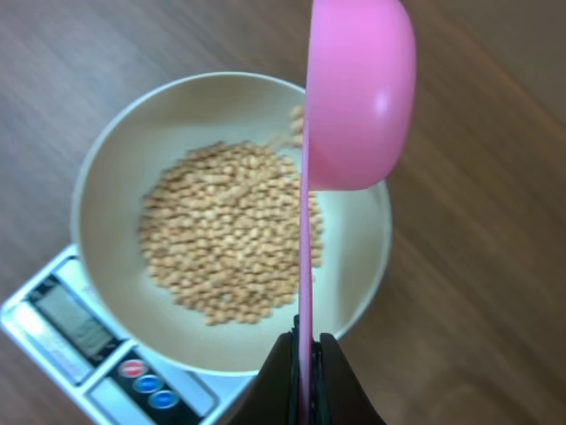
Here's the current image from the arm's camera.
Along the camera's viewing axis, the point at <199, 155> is 26.2 centimetres out.
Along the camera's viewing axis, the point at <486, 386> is 30.7 centimetres out.
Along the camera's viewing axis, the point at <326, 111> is 10.4 centimetres out.
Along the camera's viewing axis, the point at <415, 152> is 35.2 centimetres out.
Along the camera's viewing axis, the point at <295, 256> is 25.9 centimetres out.
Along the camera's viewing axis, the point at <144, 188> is 24.7 centimetres out.
